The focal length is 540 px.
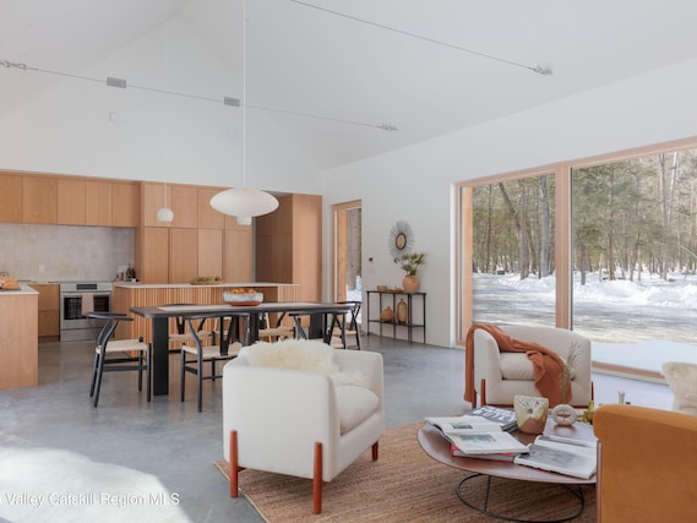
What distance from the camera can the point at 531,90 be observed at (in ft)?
20.1

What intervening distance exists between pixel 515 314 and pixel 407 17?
371 centimetres

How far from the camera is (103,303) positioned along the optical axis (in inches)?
332

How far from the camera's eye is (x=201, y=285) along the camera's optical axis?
7459mm

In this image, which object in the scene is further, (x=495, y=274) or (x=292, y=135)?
(x=292, y=135)

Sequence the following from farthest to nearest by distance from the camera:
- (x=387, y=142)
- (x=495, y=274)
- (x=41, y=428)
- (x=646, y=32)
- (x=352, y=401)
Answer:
(x=387, y=142), (x=495, y=274), (x=646, y=32), (x=41, y=428), (x=352, y=401)

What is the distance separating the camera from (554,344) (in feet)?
13.7

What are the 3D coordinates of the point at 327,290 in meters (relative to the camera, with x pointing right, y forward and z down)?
(-0.39, 10.22, 0.55)

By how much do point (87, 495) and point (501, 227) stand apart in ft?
18.6

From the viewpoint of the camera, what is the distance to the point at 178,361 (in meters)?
6.33

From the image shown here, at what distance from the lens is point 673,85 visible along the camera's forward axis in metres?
5.11

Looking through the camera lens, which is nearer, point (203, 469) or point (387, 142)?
point (203, 469)

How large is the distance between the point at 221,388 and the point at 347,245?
17.9 ft

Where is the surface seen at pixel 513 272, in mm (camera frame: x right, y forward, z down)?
(2055, 6769, 137)

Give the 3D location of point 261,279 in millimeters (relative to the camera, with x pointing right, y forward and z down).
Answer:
(-1786, 11103, 377)

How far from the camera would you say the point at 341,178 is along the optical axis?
982 cm

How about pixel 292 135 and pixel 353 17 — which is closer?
pixel 353 17

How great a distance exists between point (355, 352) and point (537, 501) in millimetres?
1254

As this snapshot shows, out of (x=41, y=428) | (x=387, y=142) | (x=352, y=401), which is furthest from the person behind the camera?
(x=387, y=142)

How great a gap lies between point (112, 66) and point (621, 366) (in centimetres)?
801

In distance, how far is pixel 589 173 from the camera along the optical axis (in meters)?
5.94

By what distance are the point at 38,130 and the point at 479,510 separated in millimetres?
7896

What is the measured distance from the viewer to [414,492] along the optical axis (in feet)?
8.77
